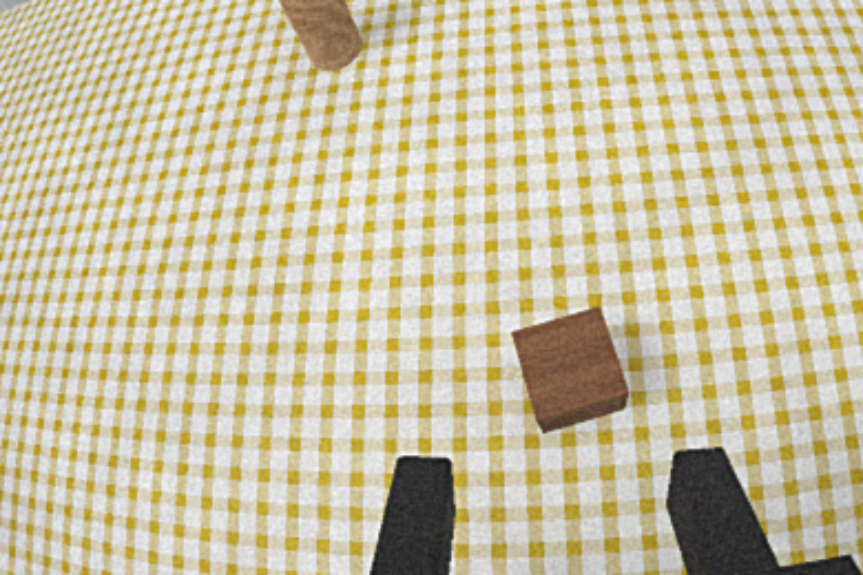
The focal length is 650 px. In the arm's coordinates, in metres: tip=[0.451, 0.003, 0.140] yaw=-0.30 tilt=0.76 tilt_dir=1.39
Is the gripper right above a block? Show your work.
Block: at (572, 370)
Where the gripper would land if lowered straight down: (574, 499)
Error right in the picture ≈ 0.001 m
Error up in the picture ≈ 0.040 m
Picture right, in the arm's axes = (cos(yaw), sin(yaw)) = (cos(-0.30), sin(-0.30)) = (0.955, -0.296)
Picture up, in the arm's axes = (-sin(yaw), cos(yaw)) = (0.296, 0.955)
Move = error right · picture right + error up · picture up = 0.001 · (0.955, -0.296) + 0.040 · (0.296, 0.955) = (0.013, 0.038) m
Target = tip + move = (0.451, 0.003) + (0.013, 0.038) = (0.464, 0.041) m
Distance to move = √(0.013² + 0.038²) = 0.040 m
Lined up (within 0.02 m)? 0.040 ≥ 0.02, so no
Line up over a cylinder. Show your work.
Cylinder: at (313, 1)
Where the gripper would land if lowered straight down: (574, 499)
Error right in the picture ≈ -0.108 m
Error up in the picture ≈ 0.205 m
Picture right, in the arm's axes = (cos(yaw), sin(yaw)) = (cos(-0.30), sin(-0.30)) = (0.955, -0.296)
Picture up, in the arm's axes = (-sin(yaw), cos(yaw)) = (0.296, 0.955)
Move = error right · picture right + error up · picture up = -0.108 · (0.955, -0.296) + 0.205 · (0.296, 0.955) = (-0.042, 0.228) m
Target = tip + move = (0.451, 0.003) + (-0.042, 0.228) = (0.409, 0.231) m
Distance to move = √((-0.042)² + 0.228²) = 0.232 m
Already lined up (within 0.02 m)? 0.232 ≥ 0.02, so no
